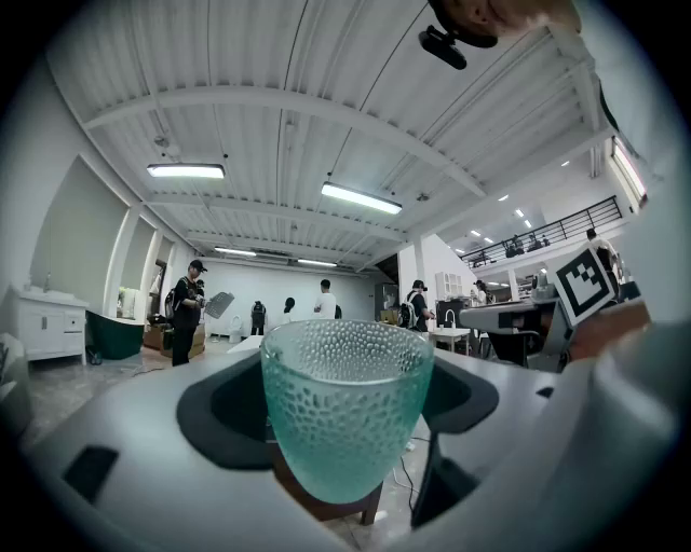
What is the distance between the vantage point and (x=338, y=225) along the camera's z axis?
123.62 inches

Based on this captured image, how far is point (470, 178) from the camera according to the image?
180.8cm

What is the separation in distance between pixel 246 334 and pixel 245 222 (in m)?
3.299

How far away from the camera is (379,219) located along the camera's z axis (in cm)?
325.8

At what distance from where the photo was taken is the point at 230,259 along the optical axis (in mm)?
4447

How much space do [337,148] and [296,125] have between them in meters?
0.548

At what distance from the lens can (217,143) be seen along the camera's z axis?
54.61 inches

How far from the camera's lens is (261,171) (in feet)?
6.503

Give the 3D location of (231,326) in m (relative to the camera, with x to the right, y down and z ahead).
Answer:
(-3.473, 1.649, 4.257)

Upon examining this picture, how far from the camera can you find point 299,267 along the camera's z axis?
5116 millimetres

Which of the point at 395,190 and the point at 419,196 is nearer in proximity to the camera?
the point at 419,196

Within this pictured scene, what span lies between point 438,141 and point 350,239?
3080 mm

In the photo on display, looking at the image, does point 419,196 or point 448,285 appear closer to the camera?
point 419,196

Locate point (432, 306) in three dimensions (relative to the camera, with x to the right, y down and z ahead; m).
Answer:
(1.759, 0.696, 3.025)

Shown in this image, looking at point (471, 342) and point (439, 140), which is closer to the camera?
point (439, 140)

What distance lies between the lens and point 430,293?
3071 mm

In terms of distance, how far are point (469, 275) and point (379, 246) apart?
3.684m
